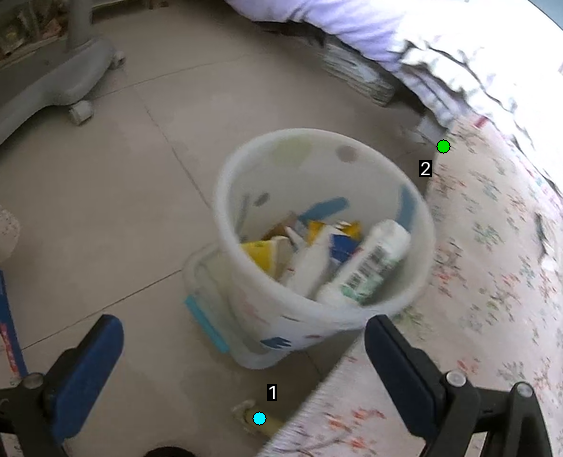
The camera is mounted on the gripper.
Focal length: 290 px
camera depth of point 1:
34.4 cm.
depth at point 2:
31.6 cm.
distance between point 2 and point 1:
43.2 cm.
